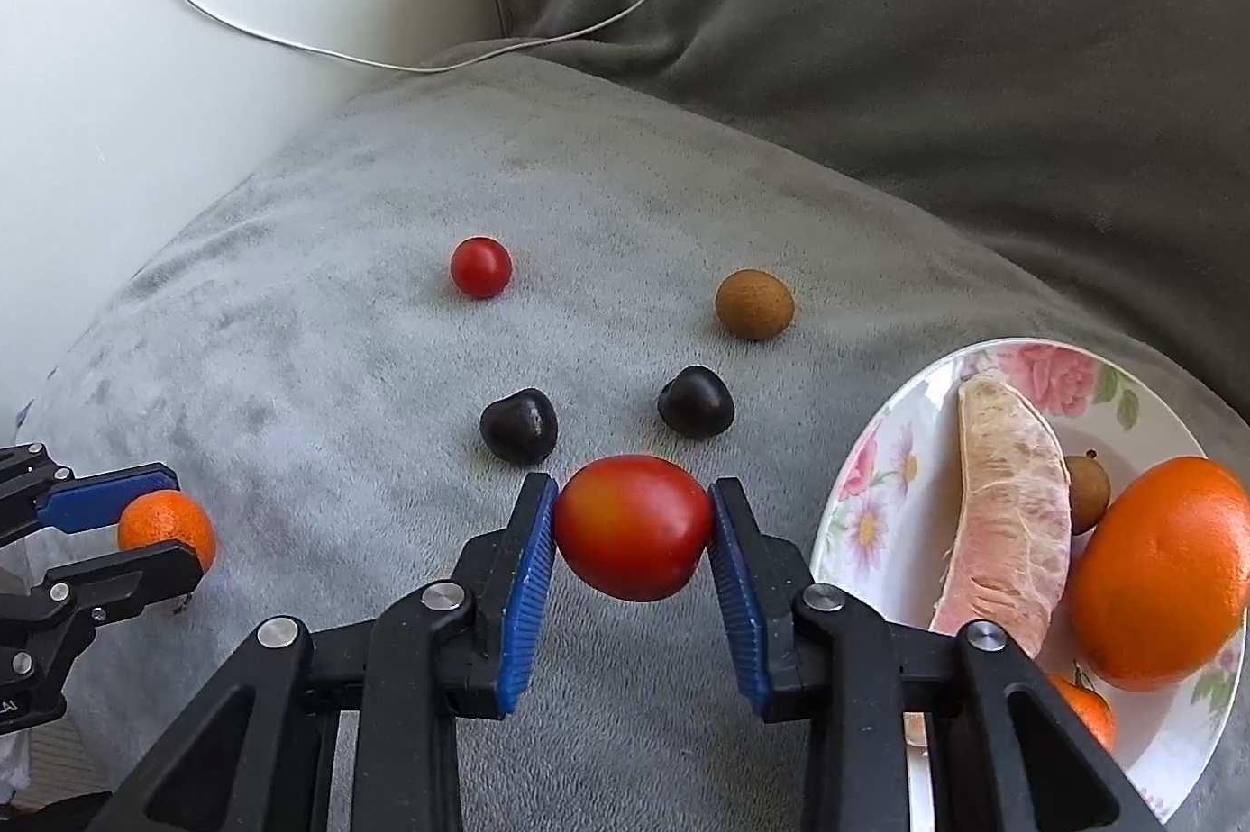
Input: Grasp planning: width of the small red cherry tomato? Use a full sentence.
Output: The small red cherry tomato is roughly 2.6 cm across.
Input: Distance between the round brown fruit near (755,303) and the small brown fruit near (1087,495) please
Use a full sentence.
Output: As the crow flies, the round brown fruit near (755,303) to the small brown fruit near (1087,495) is 13.2 cm.
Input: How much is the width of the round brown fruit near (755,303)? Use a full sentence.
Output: To grasp the round brown fruit near (755,303), the gripper must open about 2.9 cm.
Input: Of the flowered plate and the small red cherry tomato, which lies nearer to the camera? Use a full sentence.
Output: Depth-wise, of the flowered plate and the small red cherry tomato, the nearer is the flowered plate.
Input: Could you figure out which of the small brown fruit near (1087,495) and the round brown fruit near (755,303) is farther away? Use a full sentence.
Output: Seen from the camera, of the small brown fruit near (1087,495) and the round brown fruit near (755,303) the further one is the round brown fruit.
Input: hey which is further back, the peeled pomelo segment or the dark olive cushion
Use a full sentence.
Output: Between the peeled pomelo segment and the dark olive cushion, the greater distance from the camera belongs to the dark olive cushion.
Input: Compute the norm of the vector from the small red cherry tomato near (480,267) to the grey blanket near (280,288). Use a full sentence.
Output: The small red cherry tomato and the grey blanket are 11.3 cm apart.
